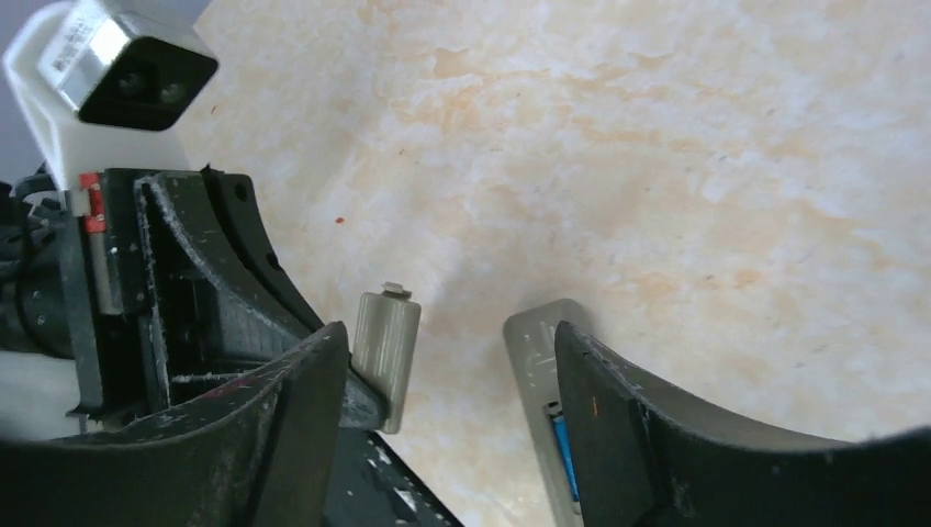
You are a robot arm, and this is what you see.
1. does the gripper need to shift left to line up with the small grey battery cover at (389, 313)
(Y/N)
Y
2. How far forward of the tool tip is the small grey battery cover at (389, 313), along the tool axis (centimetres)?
~2.1 centimetres
